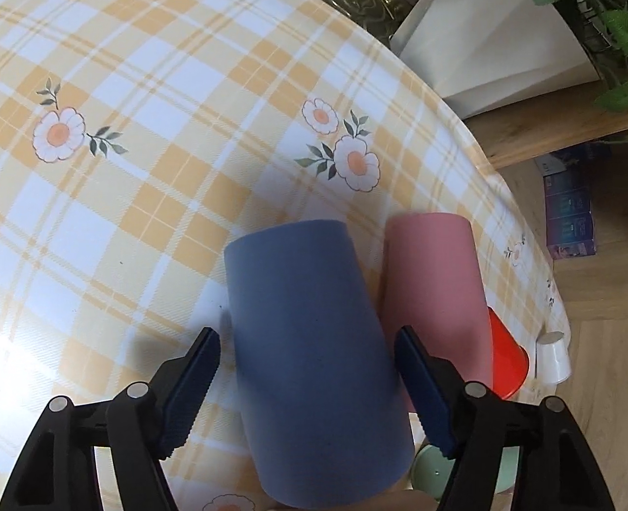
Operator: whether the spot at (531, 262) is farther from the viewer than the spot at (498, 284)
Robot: yes
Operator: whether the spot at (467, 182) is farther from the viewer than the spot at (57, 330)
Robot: yes
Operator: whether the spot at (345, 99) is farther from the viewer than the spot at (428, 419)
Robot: yes
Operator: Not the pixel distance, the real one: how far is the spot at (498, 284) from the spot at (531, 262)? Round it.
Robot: The direct distance between the spot at (498, 284) and the spot at (531, 262) works out to 13 cm.
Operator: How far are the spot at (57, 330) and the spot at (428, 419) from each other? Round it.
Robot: The distance separating the spot at (57, 330) and the spot at (428, 419) is roughly 15 cm.
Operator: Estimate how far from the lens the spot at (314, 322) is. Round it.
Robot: The spot at (314, 322) has a depth from the camera of 10 cm.
